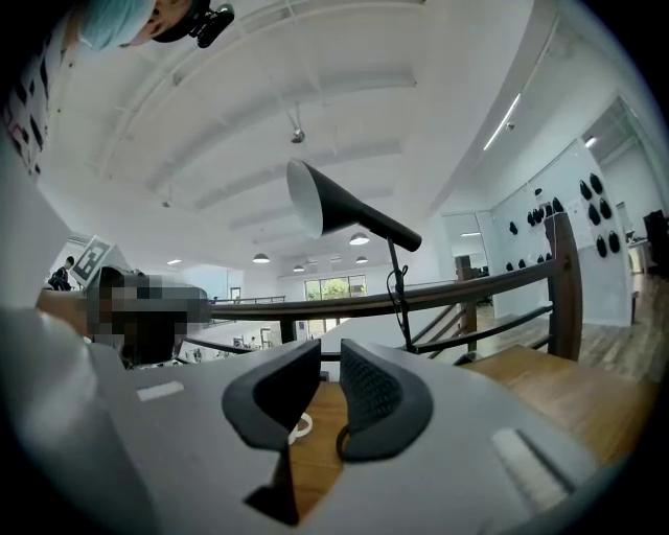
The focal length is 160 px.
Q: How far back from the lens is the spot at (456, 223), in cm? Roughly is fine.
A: 331
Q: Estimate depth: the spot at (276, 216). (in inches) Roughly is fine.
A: 219
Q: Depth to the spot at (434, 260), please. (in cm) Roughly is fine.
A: 333
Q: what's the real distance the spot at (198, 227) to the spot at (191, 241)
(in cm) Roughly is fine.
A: 74
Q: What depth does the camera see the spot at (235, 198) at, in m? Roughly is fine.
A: 4.38
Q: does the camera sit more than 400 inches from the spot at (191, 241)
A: nope
